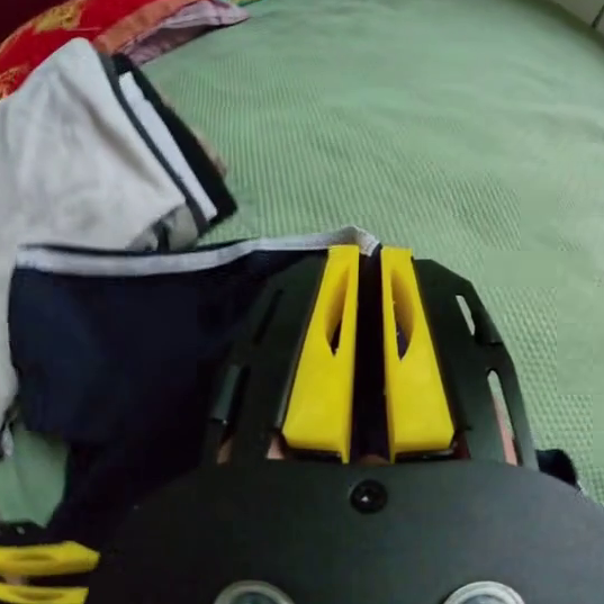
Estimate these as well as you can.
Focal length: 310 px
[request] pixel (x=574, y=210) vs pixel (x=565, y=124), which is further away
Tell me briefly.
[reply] My answer is pixel (x=565, y=124).
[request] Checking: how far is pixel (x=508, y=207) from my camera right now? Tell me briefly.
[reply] I'd estimate 221 mm.
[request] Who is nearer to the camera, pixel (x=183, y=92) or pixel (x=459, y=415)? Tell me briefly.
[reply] The nearer one is pixel (x=459, y=415).
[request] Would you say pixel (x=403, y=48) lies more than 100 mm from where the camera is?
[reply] yes
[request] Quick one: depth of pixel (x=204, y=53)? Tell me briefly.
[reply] Somewhere near 365 mm.
